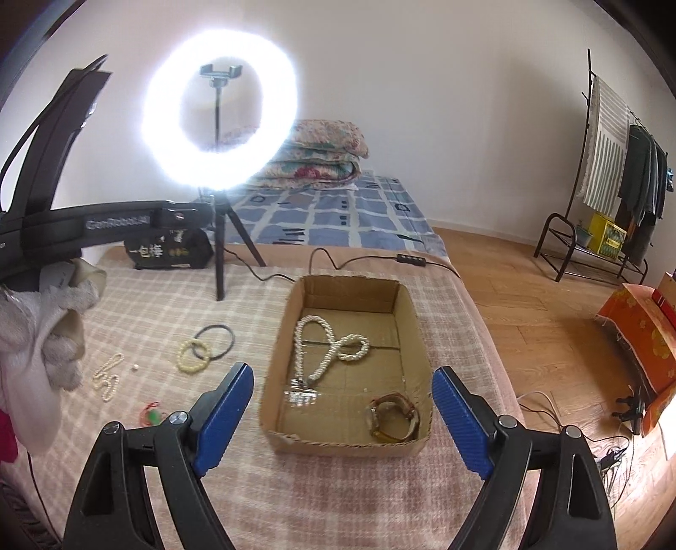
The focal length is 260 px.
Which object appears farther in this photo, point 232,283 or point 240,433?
point 232,283

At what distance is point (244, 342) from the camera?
1.224ft

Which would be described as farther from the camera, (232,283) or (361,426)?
(232,283)

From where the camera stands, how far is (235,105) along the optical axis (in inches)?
47.17

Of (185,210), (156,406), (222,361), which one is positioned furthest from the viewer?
(222,361)

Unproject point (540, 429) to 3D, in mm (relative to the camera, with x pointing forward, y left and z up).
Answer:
(541, -618, -419)

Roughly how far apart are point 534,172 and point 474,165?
0.526 meters

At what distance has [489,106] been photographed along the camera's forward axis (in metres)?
1.142

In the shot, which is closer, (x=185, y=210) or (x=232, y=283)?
(x=185, y=210)

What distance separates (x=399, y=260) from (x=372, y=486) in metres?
0.475

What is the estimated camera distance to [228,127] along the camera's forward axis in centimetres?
120.4

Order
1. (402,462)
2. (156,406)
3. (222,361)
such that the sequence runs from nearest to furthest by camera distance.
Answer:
(402,462) → (156,406) → (222,361)

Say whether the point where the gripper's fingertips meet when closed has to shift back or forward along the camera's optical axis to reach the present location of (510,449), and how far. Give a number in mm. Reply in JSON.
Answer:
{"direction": "back", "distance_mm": 75}

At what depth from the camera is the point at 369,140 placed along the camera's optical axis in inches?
55.21

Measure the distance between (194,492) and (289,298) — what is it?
32.6 cm

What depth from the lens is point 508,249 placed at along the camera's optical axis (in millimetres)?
1550

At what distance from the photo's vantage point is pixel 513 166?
4.463 ft

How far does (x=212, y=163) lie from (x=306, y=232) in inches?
15.59

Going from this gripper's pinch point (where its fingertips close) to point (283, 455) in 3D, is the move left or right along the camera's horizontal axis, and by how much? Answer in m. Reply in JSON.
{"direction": "left", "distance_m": 0.064}

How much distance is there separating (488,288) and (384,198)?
674mm

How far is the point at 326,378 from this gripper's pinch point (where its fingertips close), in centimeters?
21.1

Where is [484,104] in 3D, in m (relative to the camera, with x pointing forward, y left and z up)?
(1.139, -0.925, 1.209)

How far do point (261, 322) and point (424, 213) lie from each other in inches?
61.64

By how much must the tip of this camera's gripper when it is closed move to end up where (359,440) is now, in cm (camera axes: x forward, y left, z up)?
(12.6, -2.0, -12.6)

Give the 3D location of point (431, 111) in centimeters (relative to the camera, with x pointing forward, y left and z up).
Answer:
(124.0, -56.2, 112.1)

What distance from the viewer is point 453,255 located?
1401 mm

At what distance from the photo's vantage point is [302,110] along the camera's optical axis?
128.8cm
